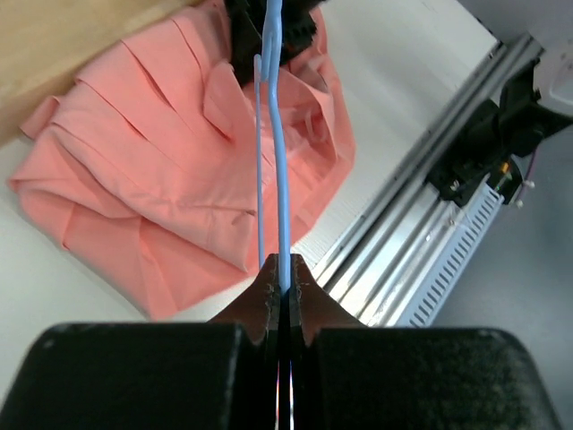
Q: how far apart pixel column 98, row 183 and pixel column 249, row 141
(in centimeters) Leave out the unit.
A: 16.0
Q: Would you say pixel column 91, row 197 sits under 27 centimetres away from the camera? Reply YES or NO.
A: NO
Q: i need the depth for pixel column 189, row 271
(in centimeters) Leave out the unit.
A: 36.8
